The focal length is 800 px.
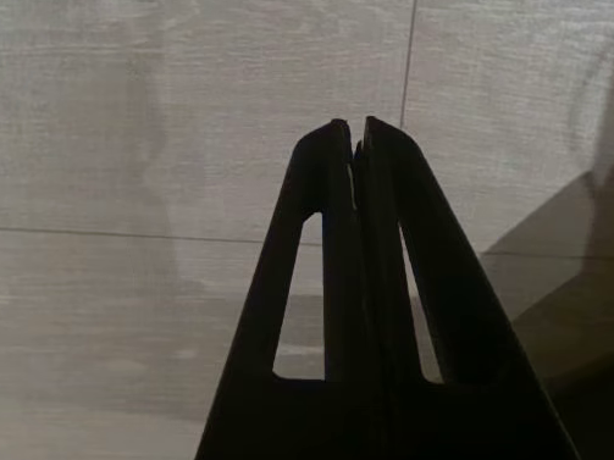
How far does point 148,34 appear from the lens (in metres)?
0.42

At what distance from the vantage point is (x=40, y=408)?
1.773 ft

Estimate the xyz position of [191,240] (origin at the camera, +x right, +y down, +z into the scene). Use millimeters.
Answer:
(-69, 6, 478)

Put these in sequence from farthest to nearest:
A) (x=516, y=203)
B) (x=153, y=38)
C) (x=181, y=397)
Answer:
1. (x=181, y=397)
2. (x=516, y=203)
3. (x=153, y=38)

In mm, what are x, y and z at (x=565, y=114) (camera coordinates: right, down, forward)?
(143, -65, 440)

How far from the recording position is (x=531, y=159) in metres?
0.45

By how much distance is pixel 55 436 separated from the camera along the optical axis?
1.811 ft

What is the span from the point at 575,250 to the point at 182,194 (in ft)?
0.77

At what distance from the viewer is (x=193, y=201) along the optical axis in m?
0.47

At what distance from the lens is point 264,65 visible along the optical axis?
1.401ft

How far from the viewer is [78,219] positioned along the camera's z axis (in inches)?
18.56

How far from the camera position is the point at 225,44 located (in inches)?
16.61

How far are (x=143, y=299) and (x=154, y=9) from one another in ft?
0.60

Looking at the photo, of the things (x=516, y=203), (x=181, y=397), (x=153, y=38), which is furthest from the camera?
(x=181, y=397)

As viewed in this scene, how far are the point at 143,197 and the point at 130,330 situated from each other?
0.312 feet

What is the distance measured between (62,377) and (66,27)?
235 mm

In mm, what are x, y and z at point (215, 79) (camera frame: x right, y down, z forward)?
(-50, -82, 431)

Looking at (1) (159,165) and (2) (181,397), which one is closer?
(1) (159,165)

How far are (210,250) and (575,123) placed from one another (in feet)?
0.73

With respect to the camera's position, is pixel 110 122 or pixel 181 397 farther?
pixel 181 397

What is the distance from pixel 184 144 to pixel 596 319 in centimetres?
27.3

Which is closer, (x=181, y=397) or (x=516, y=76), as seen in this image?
(x=516, y=76)

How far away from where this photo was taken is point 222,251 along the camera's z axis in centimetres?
48.2
